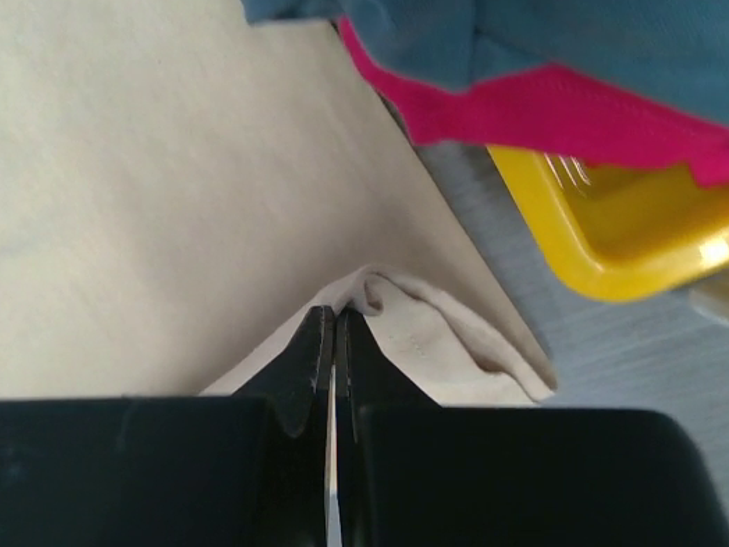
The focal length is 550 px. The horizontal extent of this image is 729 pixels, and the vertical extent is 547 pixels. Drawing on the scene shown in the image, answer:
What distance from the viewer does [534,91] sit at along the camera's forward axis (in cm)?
12.4

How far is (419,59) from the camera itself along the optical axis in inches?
4.06

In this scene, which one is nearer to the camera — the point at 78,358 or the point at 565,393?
the point at 565,393

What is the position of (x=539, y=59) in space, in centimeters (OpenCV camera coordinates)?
(3.7, -4.5, 11.4)

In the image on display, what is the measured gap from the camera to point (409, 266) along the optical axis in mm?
225

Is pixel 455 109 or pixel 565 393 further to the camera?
pixel 565 393

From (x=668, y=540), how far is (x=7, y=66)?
0.968 ft

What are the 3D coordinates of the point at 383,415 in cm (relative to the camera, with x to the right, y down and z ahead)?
(0.1, 0.9, 3.6)

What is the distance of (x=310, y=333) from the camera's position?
120 mm

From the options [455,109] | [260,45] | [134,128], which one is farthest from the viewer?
[134,128]

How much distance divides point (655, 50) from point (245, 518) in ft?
0.359

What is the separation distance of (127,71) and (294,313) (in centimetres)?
12.7

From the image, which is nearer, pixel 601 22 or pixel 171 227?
pixel 601 22

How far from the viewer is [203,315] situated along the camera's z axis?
257mm

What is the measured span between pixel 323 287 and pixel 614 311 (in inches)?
4.59

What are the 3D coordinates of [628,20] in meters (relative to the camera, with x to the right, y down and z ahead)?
(0.047, -0.045, 0.097)

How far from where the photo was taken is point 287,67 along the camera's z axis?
21.0 cm

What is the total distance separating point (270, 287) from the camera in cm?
24.3

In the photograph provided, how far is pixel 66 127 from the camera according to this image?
0.241 metres

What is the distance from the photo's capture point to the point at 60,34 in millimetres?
227

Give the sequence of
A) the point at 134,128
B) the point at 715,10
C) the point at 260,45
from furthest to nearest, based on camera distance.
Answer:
the point at 134,128 → the point at 260,45 → the point at 715,10

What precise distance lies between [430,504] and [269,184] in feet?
0.681

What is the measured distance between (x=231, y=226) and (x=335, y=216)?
0.159ft
